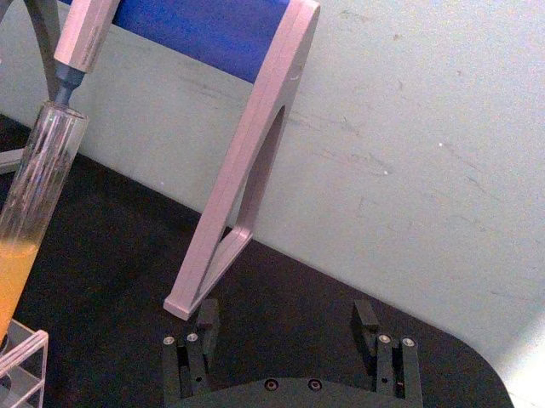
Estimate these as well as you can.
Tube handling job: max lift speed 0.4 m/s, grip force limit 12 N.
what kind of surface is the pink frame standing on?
It's standing on a flat black surface.

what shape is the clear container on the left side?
long, narrow cylinder

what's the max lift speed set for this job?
0.4 m/s

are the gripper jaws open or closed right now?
The gripper is open, with a clear gap between its jaws.

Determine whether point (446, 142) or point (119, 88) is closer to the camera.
point (446, 142)

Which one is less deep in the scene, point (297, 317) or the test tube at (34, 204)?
test tube at (34, 204)

